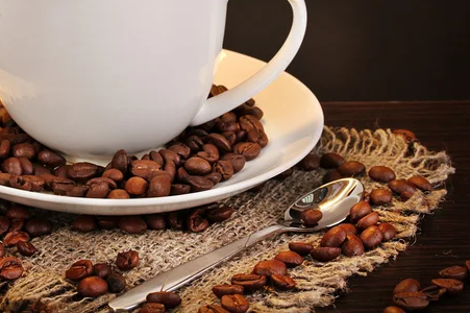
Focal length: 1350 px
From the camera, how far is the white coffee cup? ~464 millimetres.
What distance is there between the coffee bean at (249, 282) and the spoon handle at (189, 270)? ~21 millimetres.
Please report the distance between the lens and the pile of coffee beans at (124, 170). ~480 millimetres.
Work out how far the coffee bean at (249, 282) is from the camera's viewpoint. ~439 millimetres.
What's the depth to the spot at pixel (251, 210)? ~490 millimetres.
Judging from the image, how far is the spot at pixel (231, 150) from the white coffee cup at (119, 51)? ~68 millimetres.
